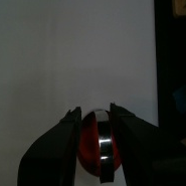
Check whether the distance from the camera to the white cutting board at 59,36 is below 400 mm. Yes
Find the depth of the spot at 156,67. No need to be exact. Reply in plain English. Estimated at 210 mm.
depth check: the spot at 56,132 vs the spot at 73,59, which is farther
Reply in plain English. It's the spot at 73,59.
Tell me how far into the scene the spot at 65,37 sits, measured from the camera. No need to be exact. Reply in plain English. Around 205 mm.
